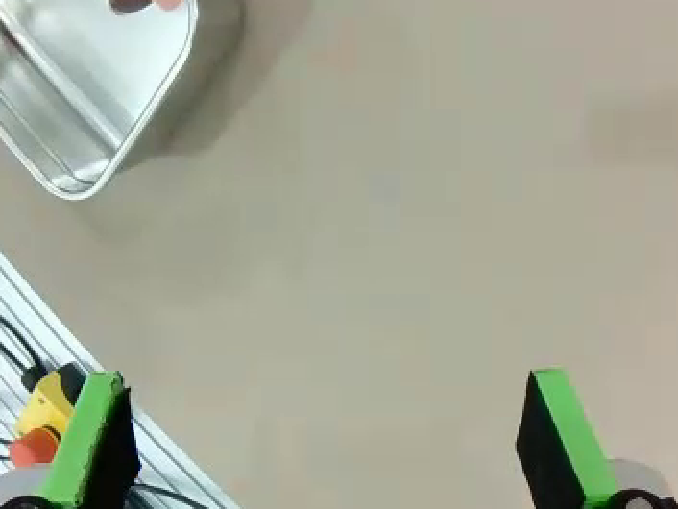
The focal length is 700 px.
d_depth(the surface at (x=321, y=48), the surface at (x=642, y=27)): 50 mm
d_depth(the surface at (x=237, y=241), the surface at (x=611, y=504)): 250 mm
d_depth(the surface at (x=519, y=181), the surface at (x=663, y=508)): 194 mm
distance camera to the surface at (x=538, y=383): 129 mm
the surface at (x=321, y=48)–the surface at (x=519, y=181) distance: 105 mm
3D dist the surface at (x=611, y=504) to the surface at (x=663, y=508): 9 mm
